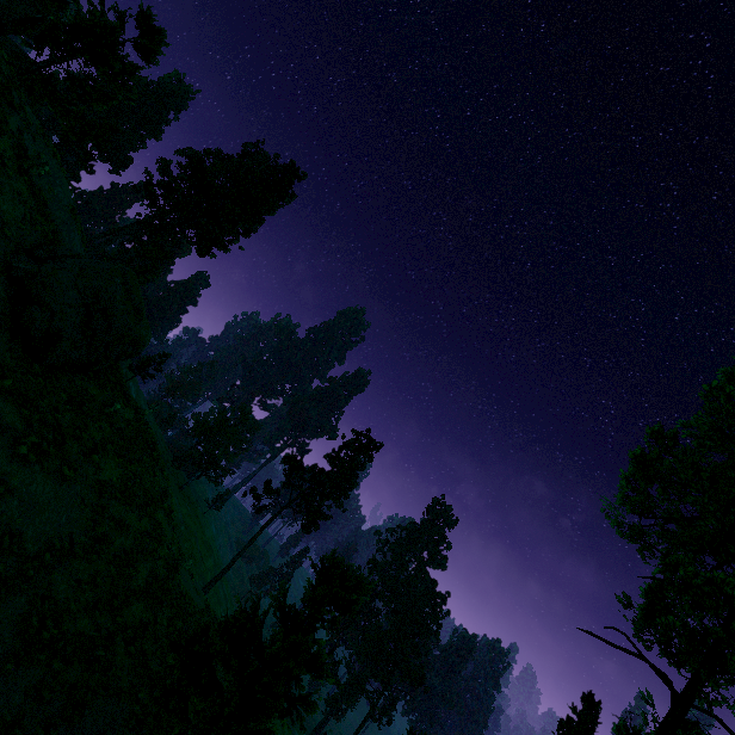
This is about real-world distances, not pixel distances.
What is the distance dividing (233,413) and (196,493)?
24.0m

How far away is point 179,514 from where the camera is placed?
4249 centimetres

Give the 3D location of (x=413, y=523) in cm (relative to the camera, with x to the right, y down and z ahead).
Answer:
(888, 3030, 7444)

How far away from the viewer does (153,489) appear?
52.8 ft

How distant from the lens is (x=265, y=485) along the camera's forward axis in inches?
1711

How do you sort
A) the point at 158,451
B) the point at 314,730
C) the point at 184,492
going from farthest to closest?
1. the point at 314,730
2. the point at 184,492
3. the point at 158,451

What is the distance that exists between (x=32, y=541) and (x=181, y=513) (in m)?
38.3

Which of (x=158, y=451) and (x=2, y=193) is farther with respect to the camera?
(x=158, y=451)

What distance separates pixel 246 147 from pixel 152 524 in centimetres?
5857

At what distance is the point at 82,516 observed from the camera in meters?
12.2

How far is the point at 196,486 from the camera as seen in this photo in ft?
258

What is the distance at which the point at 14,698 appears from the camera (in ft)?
29.3

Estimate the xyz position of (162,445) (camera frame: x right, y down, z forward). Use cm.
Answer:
(-3169, 1210, 5911)

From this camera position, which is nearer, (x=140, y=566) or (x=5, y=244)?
(x=5, y=244)

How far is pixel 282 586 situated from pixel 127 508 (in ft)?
22.0

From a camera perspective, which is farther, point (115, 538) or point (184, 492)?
point (184, 492)

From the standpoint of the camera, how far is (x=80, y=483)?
485 inches

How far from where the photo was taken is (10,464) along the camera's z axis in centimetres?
964

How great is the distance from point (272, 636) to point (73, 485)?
7.72 m

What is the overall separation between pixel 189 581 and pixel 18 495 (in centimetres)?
2448

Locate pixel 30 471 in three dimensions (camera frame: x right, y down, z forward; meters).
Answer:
(-9.04, 2.80, 10.25)

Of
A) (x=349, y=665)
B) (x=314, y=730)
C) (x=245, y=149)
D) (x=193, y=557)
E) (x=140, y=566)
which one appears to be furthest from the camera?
(x=349, y=665)

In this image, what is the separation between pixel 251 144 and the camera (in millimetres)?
58034
